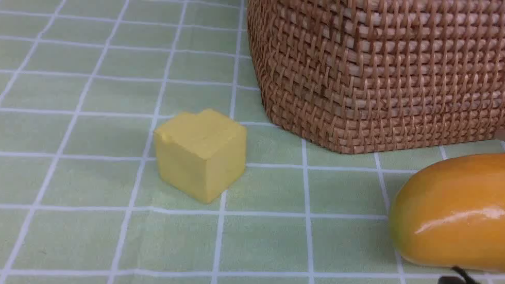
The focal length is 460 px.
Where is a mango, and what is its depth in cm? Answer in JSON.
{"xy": [501, 211], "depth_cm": 21.1}
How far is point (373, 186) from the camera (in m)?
0.283
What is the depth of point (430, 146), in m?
0.316
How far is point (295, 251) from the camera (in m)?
0.241
